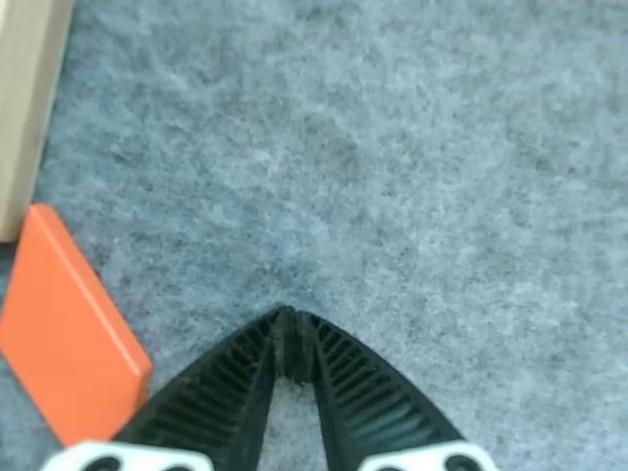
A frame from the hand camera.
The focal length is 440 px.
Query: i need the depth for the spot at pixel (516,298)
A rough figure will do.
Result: It's 5 in away.
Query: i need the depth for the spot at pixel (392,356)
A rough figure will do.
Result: It's 5 in away.
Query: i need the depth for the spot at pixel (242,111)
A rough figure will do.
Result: It's 5 in away.
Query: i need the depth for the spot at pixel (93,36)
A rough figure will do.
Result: It's 5 in away.
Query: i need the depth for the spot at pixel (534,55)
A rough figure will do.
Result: It's 5 in away.
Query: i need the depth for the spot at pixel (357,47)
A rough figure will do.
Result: It's 5 in away.
